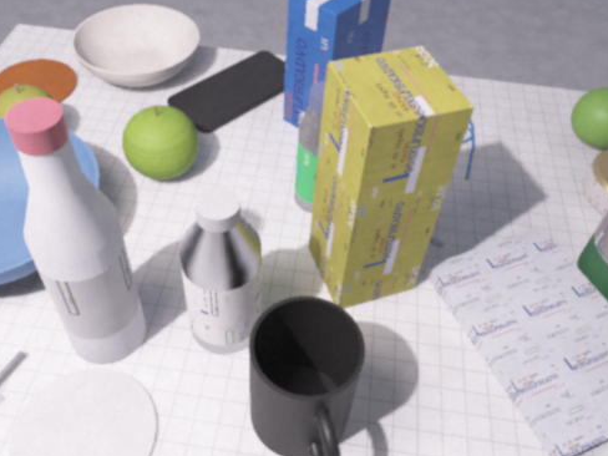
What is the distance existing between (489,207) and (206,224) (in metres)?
0.34

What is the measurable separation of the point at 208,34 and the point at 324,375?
1684 mm

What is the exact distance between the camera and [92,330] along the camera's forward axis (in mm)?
447

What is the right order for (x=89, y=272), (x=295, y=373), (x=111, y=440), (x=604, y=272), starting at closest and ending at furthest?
(x=89, y=272) < (x=111, y=440) < (x=295, y=373) < (x=604, y=272)

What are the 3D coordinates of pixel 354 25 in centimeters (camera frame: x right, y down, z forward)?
(4.9, -19.6, 58.3)

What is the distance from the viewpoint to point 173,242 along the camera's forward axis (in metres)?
0.57

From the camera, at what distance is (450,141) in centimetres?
41.1

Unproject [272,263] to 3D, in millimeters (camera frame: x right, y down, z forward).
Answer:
(-29, 33, 561)

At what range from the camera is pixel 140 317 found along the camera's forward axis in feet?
1.59

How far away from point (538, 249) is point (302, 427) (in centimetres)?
29.8

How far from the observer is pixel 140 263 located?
0.55 meters

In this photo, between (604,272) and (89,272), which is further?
(604,272)

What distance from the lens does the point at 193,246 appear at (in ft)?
1.37

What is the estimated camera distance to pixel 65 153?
1.129ft

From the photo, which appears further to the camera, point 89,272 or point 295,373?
point 295,373

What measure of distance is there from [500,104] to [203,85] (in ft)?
1.17

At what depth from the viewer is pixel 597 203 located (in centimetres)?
62.1
